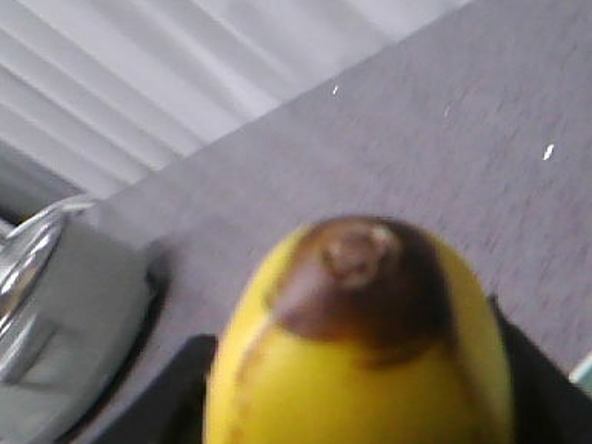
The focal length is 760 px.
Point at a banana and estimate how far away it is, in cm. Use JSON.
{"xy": [360, 400], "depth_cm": 7.2}
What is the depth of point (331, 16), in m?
0.795
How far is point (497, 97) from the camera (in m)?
0.583
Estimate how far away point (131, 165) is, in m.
1.284
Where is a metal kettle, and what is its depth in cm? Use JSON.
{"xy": [23, 338], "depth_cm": 76.4}
